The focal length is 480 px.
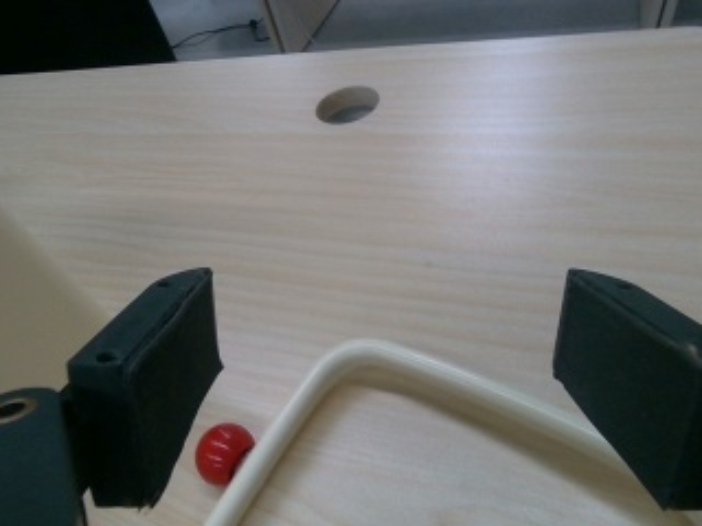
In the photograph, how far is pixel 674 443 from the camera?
0.232 ft

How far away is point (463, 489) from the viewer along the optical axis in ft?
0.600

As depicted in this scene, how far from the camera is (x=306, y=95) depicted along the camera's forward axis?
39.0 cm

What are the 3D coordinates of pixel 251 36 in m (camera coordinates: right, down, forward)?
(-0.430, -0.975, 2.030)

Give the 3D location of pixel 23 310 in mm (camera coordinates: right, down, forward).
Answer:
(-138, 20, 197)

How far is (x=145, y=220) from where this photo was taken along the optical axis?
0.331 metres

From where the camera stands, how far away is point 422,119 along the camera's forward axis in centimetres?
33.5

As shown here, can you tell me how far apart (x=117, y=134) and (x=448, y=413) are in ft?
1.230

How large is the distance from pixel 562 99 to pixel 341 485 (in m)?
0.273

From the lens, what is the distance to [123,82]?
48.5 centimetres

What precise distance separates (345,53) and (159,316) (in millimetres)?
395

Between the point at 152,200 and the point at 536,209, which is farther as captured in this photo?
the point at 152,200

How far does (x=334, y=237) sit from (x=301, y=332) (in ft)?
0.209

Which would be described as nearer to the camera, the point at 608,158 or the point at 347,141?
the point at 608,158

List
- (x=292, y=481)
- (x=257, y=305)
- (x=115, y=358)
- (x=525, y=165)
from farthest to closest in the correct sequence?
1. (x=525, y=165)
2. (x=257, y=305)
3. (x=292, y=481)
4. (x=115, y=358)

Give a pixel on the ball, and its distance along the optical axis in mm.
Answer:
(222,452), 194 mm

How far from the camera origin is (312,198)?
0.307 meters

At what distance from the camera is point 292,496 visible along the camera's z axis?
195 mm
